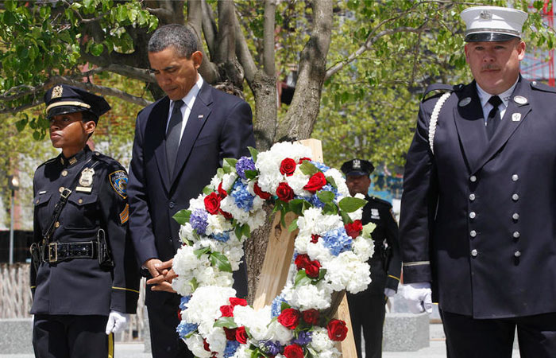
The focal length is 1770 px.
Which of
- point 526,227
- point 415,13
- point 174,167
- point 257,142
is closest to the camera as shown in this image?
point 526,227

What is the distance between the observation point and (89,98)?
38.2 ft

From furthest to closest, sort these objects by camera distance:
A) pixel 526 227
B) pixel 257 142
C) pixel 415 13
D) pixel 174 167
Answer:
1. pixel 415 13
2. pixel 257 142
3. pixel 174 167
4. pixel 526 227

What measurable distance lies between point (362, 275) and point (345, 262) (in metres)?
0.11

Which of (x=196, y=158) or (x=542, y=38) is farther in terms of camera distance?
(x=542, y=38)

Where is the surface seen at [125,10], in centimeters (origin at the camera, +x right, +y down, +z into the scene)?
(-138, -152, 1603)

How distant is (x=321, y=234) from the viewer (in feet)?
29.7

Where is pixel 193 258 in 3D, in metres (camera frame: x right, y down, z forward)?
(-0.45, 0.42, 9.36)

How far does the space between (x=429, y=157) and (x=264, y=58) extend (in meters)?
9.34

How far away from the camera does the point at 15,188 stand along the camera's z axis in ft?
171

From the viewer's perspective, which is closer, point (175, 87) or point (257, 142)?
point (175, 87)

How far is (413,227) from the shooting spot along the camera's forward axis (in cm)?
869

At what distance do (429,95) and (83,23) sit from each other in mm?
8778

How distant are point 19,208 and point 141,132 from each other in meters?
60.8

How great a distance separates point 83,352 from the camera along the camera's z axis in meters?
10.5

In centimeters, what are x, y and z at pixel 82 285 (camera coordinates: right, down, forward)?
(-120, 65, 1086)

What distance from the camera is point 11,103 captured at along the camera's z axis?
65.7 ft

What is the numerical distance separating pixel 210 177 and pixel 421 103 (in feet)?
5.05

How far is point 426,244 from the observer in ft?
28.4

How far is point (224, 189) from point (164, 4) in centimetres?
850

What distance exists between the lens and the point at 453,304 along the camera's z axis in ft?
27.7

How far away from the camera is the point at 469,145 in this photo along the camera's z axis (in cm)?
852

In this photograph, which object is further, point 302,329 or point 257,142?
point 257,142
